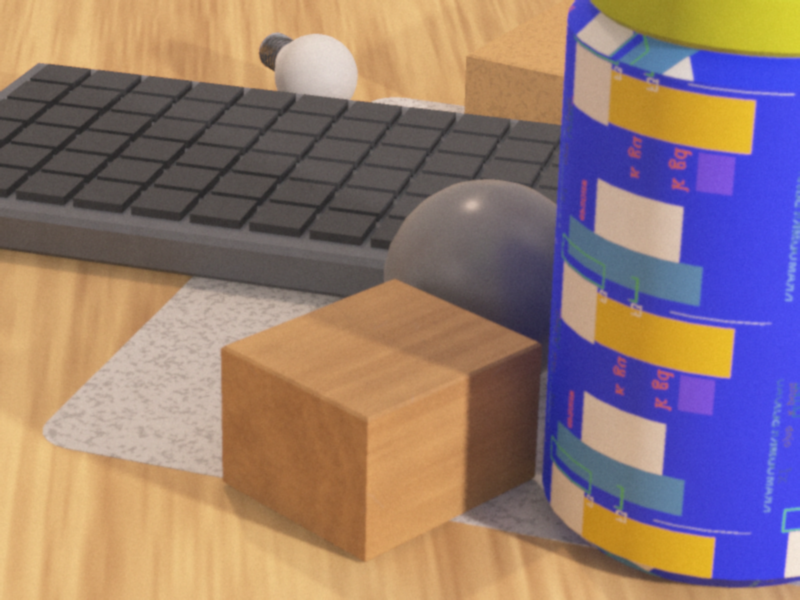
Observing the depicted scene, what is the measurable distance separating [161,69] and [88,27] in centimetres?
5.8

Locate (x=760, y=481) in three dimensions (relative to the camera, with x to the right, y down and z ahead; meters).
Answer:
(0.082, 0.041, 0.516)

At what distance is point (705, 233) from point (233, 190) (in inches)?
9.57

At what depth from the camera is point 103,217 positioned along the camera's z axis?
2.267ft

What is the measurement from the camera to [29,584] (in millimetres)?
531

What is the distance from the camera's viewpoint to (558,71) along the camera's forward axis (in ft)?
2.571

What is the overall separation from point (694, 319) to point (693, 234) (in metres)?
0.020

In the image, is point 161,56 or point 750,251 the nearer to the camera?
point 750,251

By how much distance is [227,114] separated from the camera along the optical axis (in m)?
0.765

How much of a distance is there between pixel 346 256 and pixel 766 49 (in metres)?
0.218

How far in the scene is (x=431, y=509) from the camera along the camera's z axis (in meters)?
0.553

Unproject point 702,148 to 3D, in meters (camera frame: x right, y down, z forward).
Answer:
(0.064, -0.032, 0.485)

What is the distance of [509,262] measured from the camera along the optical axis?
0.591m

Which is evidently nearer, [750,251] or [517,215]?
[750,251]

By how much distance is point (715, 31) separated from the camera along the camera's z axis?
0.478 m

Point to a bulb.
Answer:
(310, 65)

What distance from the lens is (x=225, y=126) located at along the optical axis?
0.754 m

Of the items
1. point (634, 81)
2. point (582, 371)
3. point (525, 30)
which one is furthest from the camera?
point (525, 30)
